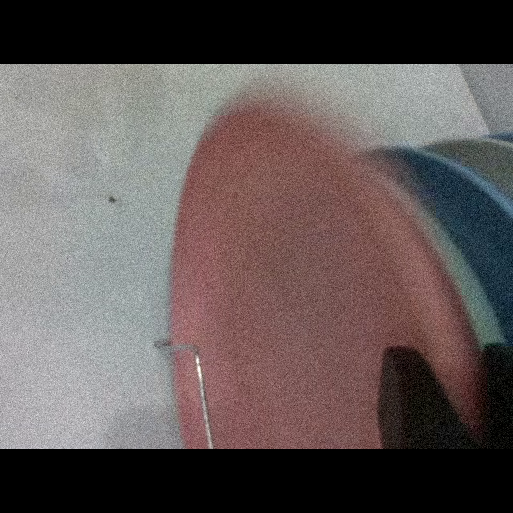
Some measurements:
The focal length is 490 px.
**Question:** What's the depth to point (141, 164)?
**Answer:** 13.5in

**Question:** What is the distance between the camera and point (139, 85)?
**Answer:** 14.2in

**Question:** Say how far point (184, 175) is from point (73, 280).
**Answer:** 4.2in

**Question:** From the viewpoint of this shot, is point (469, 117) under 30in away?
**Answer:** yes

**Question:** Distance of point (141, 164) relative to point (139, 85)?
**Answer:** 2.5in

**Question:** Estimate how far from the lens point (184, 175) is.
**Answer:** 13.8in

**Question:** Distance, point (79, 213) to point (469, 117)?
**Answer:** 13.7in

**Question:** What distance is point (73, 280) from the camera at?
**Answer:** 12.1in

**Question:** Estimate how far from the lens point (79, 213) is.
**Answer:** 12.6in

